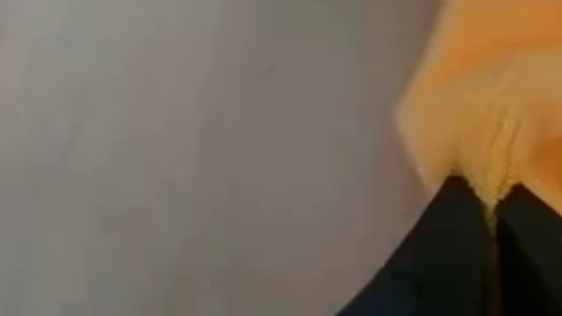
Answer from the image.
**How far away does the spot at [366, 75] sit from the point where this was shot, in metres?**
0.155 metres

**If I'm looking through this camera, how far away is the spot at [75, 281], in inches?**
5.8 inches

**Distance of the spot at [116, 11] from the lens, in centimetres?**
15.9 centimetres

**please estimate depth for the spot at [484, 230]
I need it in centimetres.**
8.5 centimetres

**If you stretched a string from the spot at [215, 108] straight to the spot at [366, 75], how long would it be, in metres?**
0.035 metres

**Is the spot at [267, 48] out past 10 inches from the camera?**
no

